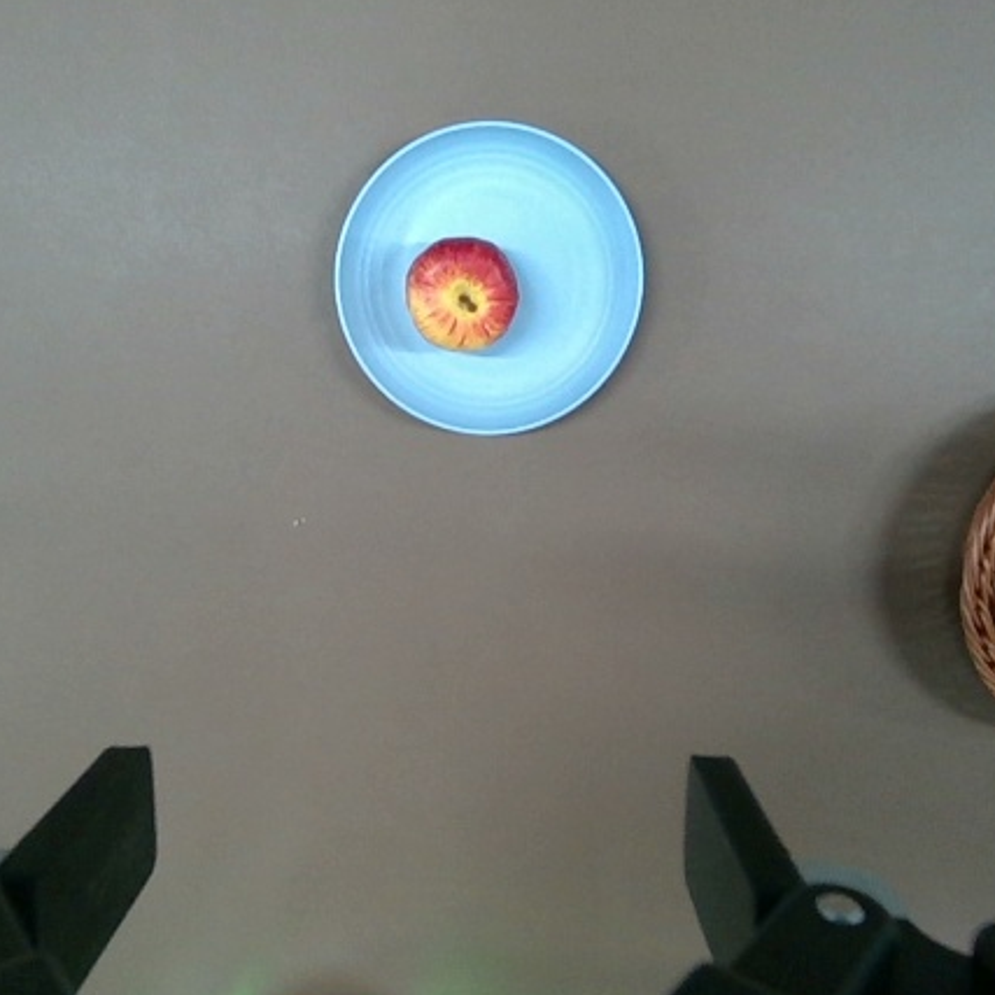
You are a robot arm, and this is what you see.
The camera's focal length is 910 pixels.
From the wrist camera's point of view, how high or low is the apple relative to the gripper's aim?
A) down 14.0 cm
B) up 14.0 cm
B
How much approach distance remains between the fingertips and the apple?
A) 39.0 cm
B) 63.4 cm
A
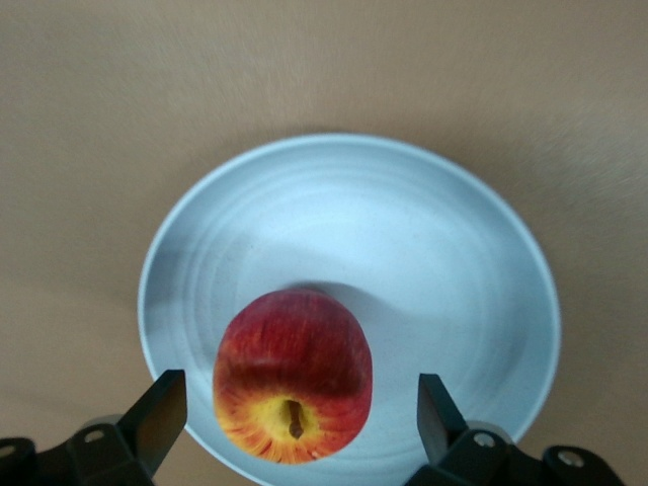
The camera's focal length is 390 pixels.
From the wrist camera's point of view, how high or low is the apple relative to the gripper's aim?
Up 1.5 cm
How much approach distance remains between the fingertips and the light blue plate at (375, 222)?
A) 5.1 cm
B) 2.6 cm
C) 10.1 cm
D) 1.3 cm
B
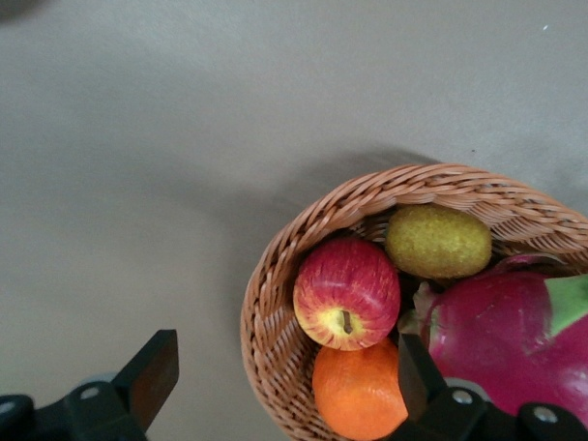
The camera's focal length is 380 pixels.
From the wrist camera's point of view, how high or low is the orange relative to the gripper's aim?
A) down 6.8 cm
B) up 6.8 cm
A
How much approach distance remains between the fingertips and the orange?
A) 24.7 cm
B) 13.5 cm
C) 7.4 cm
C
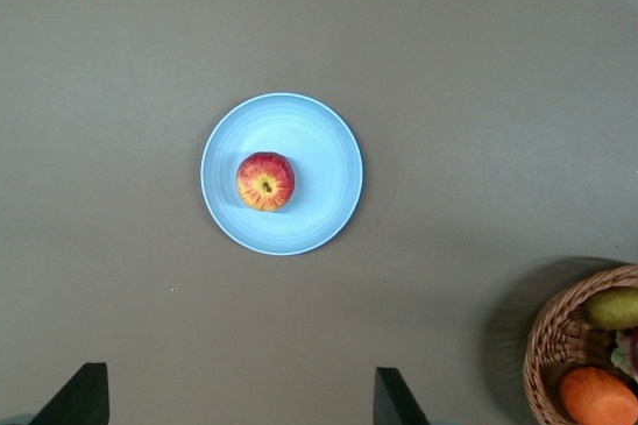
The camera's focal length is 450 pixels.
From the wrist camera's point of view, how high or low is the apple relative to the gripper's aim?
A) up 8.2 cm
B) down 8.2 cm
A
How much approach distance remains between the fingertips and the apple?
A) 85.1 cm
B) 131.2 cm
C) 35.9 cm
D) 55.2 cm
C
